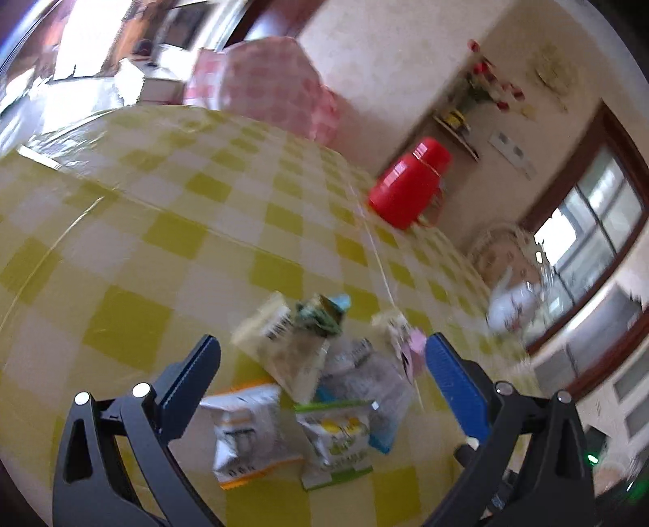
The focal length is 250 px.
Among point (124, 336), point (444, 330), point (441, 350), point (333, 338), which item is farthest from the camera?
point (444, 330)

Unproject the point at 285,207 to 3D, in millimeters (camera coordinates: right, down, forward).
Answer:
(-57, -89, 365)

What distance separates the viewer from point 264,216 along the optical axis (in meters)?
0.320

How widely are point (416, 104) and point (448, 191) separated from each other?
1.770 feet

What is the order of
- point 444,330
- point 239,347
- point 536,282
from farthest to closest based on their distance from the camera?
1. point 536,282
2. point 444,330
3. point 239,347

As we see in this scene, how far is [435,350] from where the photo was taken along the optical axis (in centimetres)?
10.0

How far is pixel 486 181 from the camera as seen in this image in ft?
3.723

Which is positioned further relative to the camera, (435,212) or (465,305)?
(435,212)

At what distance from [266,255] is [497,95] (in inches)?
53.51

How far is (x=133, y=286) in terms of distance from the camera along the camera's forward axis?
0.502 feet

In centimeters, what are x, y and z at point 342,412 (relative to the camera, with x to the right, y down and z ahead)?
(1.3, 9.7, 14.7)

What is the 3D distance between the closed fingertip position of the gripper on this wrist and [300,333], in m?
0.056

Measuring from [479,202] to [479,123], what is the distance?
47.1 cm

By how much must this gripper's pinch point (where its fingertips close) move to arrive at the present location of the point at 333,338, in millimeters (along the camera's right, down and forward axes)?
(8, 23, 68)

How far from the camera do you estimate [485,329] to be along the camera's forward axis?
49.5cm

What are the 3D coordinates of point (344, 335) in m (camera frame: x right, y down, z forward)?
(0.022, 0.070, 0.248)

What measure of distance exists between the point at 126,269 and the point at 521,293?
2.359 ft

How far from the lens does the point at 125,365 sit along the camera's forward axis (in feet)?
0.374

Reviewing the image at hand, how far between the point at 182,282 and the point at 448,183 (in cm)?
142.5

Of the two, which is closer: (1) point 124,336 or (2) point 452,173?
(1) point 124,336

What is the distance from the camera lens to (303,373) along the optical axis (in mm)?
169

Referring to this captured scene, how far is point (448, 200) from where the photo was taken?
1277 millimetres

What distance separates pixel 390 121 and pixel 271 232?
1059mm

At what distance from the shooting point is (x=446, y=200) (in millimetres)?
1281

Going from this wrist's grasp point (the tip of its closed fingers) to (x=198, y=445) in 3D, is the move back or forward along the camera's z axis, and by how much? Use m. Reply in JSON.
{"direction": "back", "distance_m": 0.022}

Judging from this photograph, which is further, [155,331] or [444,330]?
[444,330]

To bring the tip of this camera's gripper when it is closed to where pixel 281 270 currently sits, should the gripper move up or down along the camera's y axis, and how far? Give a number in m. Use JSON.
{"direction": "up", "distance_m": 0.031}
